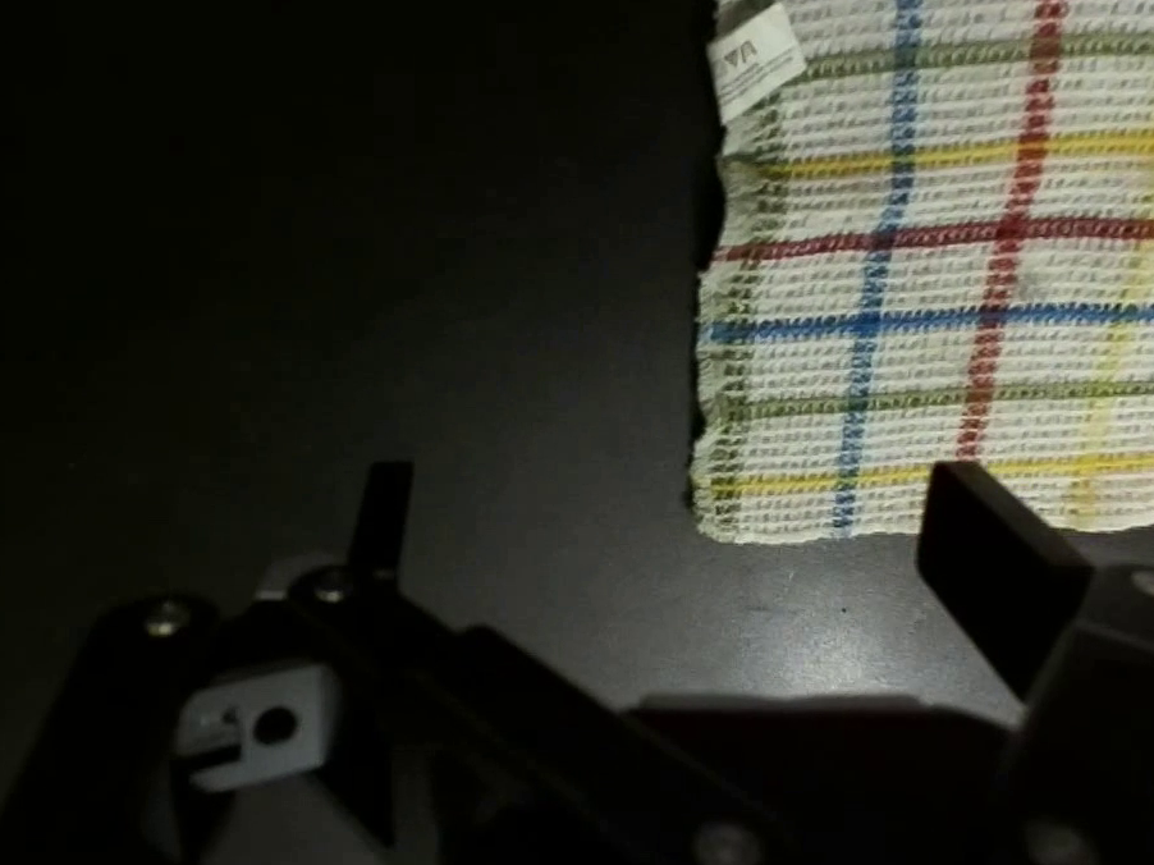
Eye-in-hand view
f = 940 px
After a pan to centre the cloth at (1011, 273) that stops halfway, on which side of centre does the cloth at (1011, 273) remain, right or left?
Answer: Right
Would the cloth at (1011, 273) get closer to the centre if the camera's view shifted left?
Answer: No
